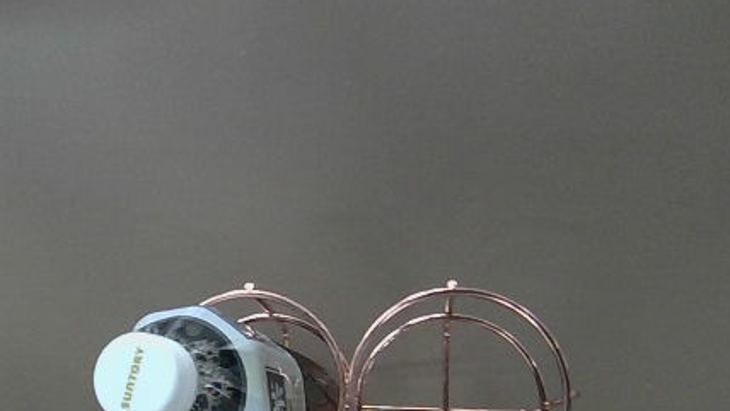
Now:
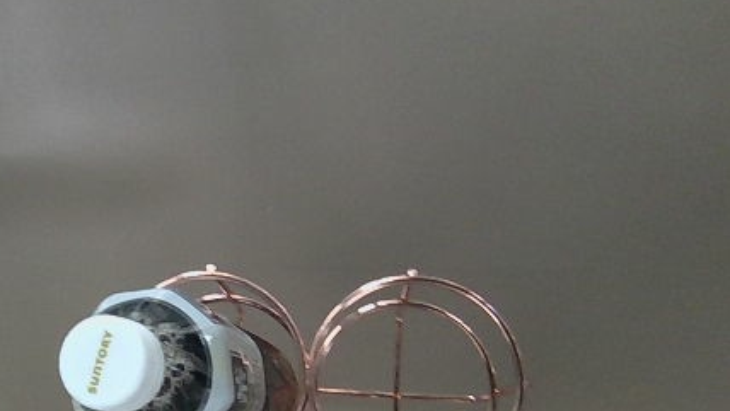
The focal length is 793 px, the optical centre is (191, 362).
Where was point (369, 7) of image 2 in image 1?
out of view
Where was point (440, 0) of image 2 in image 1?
out of view
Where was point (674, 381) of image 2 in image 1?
out of view
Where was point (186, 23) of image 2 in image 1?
out of view
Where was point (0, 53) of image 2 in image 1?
out of view
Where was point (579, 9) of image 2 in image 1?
out of view
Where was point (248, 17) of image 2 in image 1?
out of view
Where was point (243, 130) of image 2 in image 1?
out of view
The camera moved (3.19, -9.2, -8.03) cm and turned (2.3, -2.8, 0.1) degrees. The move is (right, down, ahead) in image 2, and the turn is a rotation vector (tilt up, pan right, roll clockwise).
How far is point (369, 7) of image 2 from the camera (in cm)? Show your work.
In image 1: out of view, so can't triangulate
Depth by eye ≈ 57.8 cm
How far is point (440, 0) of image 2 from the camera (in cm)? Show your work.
In image 1: out of view, so can't triangulate
Depth by eye ≈ 56.9 cm
